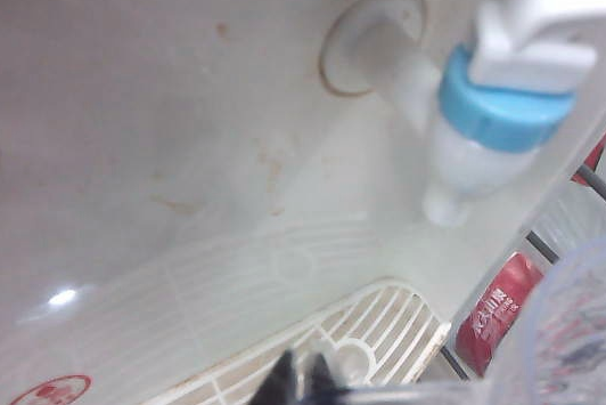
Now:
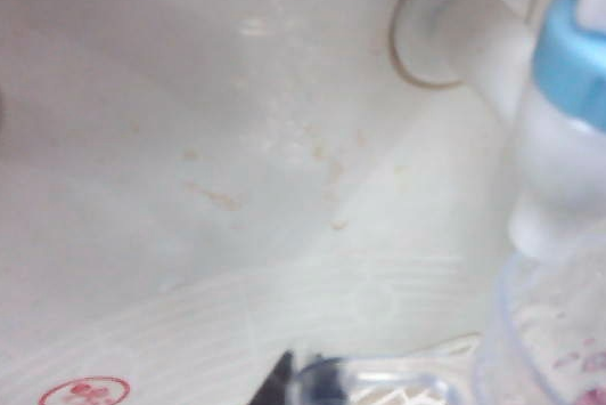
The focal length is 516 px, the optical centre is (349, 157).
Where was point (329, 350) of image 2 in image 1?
[264, 315]
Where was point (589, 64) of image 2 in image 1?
[479, 108]
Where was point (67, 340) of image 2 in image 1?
[36, 348]
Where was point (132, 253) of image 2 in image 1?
[101, 263]
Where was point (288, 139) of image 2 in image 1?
[238, 151]
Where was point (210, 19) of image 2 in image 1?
[179, 68]
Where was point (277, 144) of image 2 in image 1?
[229, 156]
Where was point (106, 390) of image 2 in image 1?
[69, 388]
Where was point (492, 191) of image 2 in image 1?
[395, 166]
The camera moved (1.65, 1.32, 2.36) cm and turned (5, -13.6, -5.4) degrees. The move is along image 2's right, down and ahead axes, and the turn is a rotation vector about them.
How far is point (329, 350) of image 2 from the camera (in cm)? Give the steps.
In image 1: (264, 315)
Lens distortion: small
Without the rotation = (264, 315) rotated by (-5, 13.6, 5.4) degrees = (370, 360)
Parallax in x = 370 − 329 = 41 px
Pixels from centre = 370 − 349 = 21 px
Depth = (focal length × move right − pixels from centre × move ahead) ÷ parallax = (516 × 1.65 − 21 × 2.36) ÷ 41 = (851.4 − 49.56) ÷ 41 = 801.84 ÷ 41 = 19.6 cm
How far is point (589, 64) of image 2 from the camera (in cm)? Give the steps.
In image 1: (479, 108)
Lens distortion: small
Without the rotation = (479, 108) rotated by (-5, 13.6, 5.4) degrees = (622, 171)
Parallax in y = 171 − 64 = 107 px
Pixels from centre = 171 − 157 = 14 px
Depth = (focal length × move down − pixels from centre × move ahead) ÷ parallax = (516 × 1.32 − 14 × 2.36) ÷ 107 = (681.12 − 33.04) ÷ 107 = 648.08 ÷ 107 = 6.1 cm
